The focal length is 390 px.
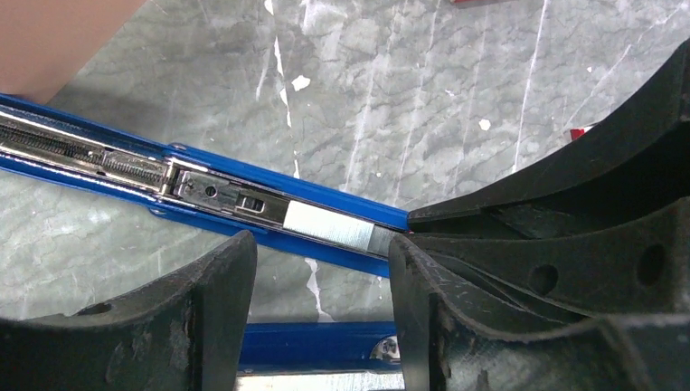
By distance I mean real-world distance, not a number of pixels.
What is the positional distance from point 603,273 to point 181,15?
0.580ft

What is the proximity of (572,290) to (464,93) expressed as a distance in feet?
0.51

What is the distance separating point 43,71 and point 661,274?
18.1 centimetres

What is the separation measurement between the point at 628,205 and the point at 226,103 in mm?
152

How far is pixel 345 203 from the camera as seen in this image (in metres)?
0.19

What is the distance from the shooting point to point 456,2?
0.719 ft

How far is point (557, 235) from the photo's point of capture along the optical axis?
125mm

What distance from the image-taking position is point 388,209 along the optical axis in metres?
0.19

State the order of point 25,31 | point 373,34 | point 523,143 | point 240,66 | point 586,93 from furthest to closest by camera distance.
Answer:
1. point 586,93
2. point 523,143
3. point 373,34
4. point 240,66
5. point 25,31

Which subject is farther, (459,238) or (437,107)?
(437,107)

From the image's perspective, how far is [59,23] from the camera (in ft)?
0.42

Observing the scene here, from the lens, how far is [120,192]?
13.9 cm

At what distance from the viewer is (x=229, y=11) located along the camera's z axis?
0.567ft

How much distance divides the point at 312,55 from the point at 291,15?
2.0 centimetres

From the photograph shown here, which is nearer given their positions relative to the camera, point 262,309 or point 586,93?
point 262,309

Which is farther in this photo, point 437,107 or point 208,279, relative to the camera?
point 437,107

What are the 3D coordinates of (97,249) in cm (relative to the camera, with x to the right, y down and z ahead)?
(-10.1, 2.2, 15.6)

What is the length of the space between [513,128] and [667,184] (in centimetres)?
15.7

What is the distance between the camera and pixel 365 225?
0.17 metres

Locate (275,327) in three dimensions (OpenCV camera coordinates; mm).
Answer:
(-33, 61, 181)

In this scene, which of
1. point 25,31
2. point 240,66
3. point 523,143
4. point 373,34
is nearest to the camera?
point 25,31

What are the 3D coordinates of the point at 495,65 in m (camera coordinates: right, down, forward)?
(0.088, -0.077, 0.231)

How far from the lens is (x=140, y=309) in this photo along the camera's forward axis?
0.246 feet
